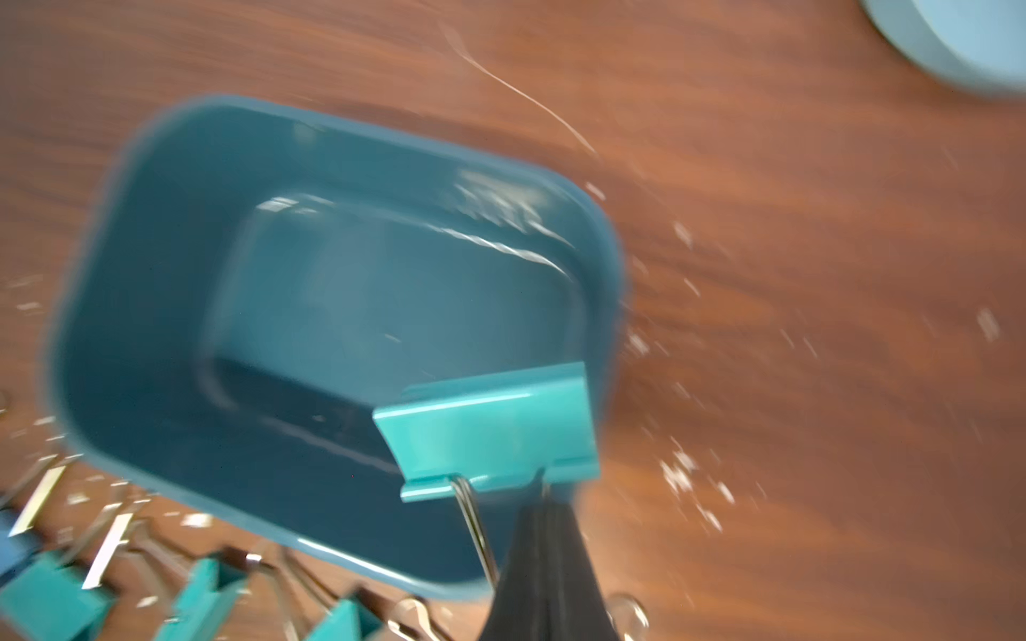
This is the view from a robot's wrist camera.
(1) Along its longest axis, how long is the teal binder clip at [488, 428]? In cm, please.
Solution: 5.4 cm.
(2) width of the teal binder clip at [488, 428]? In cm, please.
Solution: 3.2 cm.
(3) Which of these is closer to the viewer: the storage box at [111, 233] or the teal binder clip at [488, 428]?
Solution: The teal binder clip.
